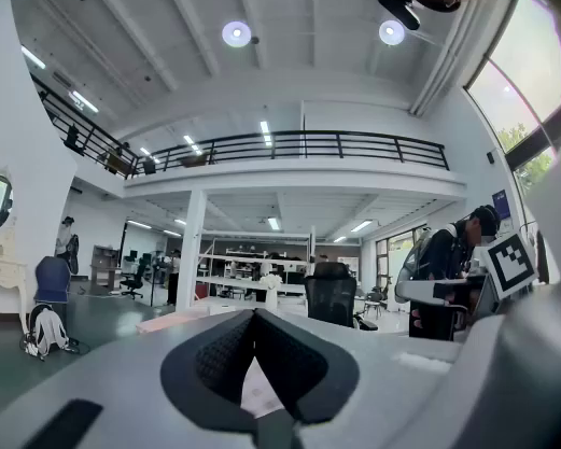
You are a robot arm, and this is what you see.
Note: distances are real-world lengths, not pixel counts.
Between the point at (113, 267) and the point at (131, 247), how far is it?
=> About 7.7 feet.
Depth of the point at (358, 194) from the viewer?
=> About 10.7 feet.
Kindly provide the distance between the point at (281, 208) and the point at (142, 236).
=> About 20.3 feet.
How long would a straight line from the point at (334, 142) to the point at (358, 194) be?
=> About 3.7 feet.
